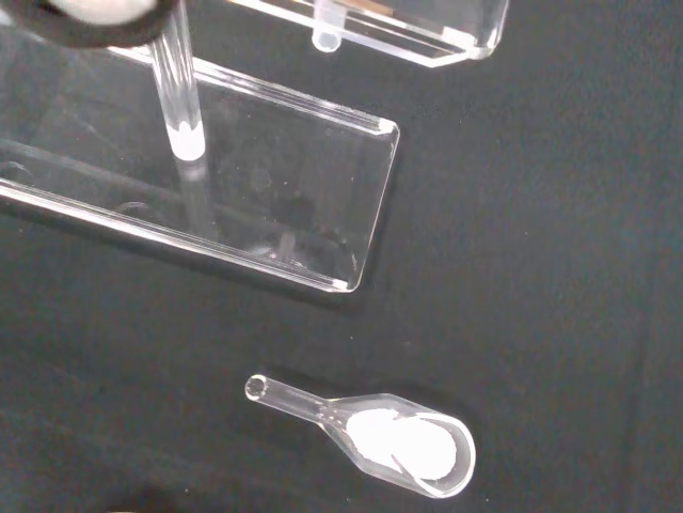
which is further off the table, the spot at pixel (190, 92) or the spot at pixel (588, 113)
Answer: the spot at pixel (190, 92)
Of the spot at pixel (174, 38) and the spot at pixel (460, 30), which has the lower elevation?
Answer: the spot at pixel (174, 38)
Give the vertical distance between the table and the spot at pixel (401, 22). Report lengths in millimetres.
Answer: 184 mm
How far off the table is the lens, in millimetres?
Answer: 309 mm
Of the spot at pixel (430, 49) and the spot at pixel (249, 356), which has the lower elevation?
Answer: the spot at pixel (249, 356)
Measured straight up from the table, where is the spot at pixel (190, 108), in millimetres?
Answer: 51 mm
